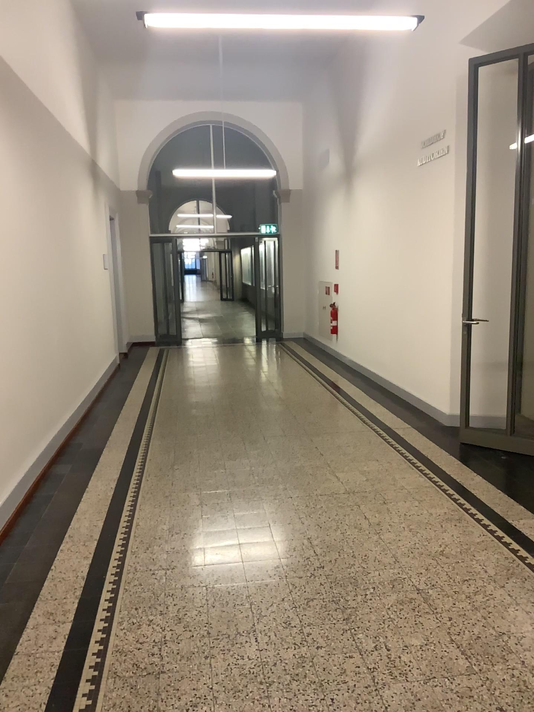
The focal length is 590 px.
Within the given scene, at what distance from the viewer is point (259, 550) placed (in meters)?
3.23

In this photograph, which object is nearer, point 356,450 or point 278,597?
point 278,597

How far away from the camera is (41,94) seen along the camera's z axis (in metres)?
4.78

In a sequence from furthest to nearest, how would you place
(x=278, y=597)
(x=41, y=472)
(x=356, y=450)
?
(x=356, y=450), (x=41, y=472), (x=278, y=597)

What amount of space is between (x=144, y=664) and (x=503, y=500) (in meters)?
2.45

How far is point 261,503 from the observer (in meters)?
3.87

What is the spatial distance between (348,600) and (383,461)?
1.94 meters

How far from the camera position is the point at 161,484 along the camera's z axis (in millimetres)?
4223

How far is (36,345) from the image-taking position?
14.5 feet

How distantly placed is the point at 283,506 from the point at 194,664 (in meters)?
1.55

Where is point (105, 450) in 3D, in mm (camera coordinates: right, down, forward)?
(-1328, 849, 4922)

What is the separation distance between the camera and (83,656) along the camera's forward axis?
2.40 metres

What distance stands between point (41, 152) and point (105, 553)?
126 inches

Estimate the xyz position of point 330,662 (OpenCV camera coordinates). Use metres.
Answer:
(0.26, 1.24, 2.34)

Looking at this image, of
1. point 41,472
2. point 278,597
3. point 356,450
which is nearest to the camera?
point 278,597

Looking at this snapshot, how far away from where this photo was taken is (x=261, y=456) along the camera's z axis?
479 centimetres

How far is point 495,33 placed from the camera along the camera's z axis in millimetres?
4629

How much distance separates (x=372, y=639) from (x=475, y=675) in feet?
1.36

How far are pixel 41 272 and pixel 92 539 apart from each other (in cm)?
225

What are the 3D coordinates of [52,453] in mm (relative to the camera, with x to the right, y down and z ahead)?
(-1709, 844, 4762)

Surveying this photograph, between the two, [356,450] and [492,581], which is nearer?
[492,581]

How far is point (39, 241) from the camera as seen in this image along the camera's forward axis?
462cm
